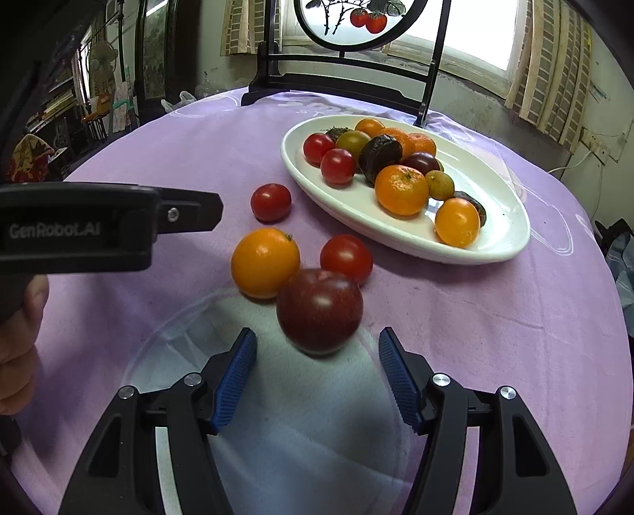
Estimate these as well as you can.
Can you measure the red tomato at pixel [346, 258] to the white oval ceramic dish at pixel [499, 242] in inches?

Approx. 5.9 inches.

what is distance of the dark red plum at pixel [319, 311] to the camera
(in inches)

Approx. 4.0 inches.

Nearer to camera: the red tomato at pixel [346, 258], or the white oval ceramic dish at pixel [499, 242]?

The red tomato.

Determine whether the lilac cloth at pixel [456, 317] is located at a distance greater than 3 inches from the camera.

Yes.

Between the loose orange mandarin at pixel [264, 262] and the spot at pixel [298, 216], which is at greater depth?

The spot at pixel [298, 216].

What depth would a depth sensor at the camera report for the spot at pixel [260, 87] in inches?

Approx. 16.1 inches.

Range to the spot at pixel [270, 361] in inches?

Approx. 4.6 inches.

